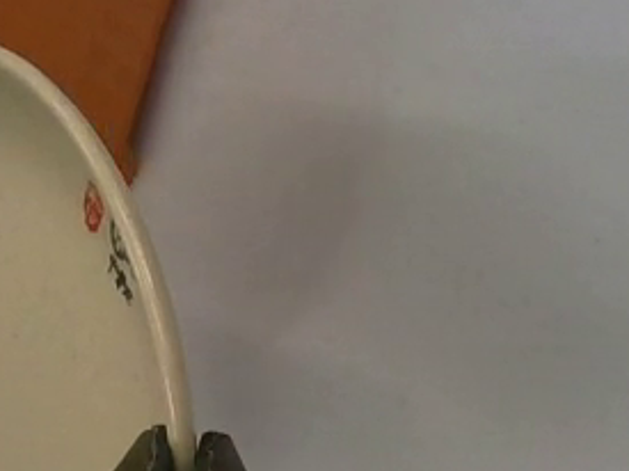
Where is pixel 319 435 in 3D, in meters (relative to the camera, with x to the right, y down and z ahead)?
(0.002, 0.078, 0.345)

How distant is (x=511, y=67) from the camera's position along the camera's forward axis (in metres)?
0.365

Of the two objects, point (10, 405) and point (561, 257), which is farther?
point (561, 257)

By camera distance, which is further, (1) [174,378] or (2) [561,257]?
(2) [561,257]

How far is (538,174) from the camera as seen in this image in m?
0.344

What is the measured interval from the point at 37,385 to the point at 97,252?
0.037 m

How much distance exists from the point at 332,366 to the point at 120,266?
20.2 centimetres

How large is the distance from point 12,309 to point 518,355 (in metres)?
0.194

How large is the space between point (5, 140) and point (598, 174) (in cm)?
22.2

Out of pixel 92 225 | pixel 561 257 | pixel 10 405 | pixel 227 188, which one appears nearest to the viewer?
pixel 92 225

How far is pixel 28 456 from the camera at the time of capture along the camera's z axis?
0.622 ft

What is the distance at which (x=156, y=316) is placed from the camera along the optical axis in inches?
5.30

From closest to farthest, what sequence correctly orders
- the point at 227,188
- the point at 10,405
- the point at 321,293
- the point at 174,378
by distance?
the point at 174,378
the point at 10,405
the point at 321,293
the point at 227,188

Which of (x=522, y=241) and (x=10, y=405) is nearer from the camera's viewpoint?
(x=10, y=405)

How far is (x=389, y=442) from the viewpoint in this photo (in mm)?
332

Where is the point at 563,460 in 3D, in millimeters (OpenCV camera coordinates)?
(84, 77, 305)

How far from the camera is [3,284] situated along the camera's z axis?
19.3cm

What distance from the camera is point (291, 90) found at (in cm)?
41.0

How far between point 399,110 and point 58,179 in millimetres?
225

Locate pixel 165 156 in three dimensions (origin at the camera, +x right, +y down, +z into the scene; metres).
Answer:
(-0.071, -0.037, 0.431)

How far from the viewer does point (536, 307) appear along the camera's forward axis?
328mm

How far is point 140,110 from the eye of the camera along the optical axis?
44.7 cm

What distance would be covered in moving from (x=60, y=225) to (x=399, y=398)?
7.46 inches
